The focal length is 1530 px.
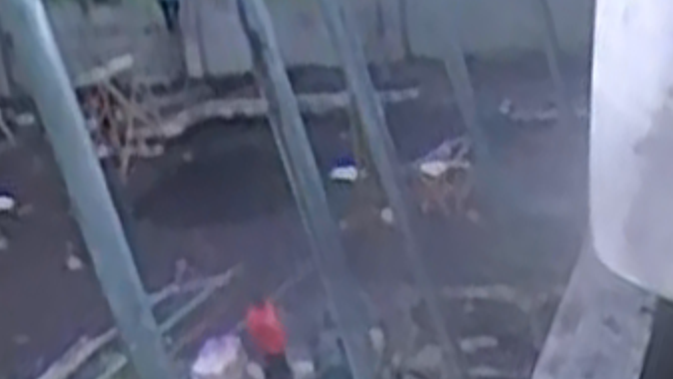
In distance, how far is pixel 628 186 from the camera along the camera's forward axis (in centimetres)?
56.1

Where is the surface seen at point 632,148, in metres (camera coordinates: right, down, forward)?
(0.109, -0.015, 0.561)

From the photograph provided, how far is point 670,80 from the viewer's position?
0.58 metres

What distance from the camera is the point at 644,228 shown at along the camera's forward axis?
0.57 metres

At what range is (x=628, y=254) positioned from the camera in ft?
1.88

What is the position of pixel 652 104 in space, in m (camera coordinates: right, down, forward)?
(0.120, -0.032, 0.576)

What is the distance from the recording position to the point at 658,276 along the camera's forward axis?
0.57 metres

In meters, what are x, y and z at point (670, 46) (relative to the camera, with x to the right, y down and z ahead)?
(0.128, -0.055, 0.583)

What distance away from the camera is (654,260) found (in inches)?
22.41

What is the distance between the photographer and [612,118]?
1.842 ft

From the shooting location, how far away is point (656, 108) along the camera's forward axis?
575mm

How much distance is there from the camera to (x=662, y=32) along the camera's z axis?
22.86 inches
